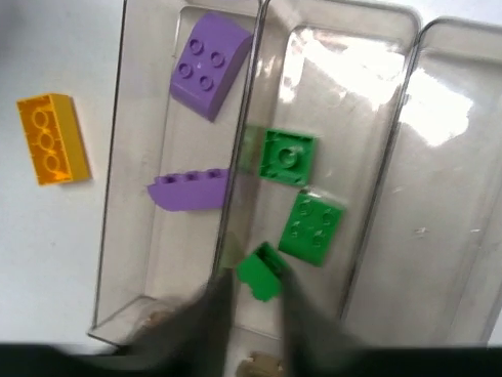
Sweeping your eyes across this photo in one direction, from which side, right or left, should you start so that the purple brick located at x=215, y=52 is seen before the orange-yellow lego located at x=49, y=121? Right.
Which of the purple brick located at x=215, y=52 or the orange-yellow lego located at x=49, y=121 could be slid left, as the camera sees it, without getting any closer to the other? The orange-yellow lego.
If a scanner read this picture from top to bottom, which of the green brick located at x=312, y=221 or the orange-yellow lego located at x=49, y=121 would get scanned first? The orange-yellow lego.
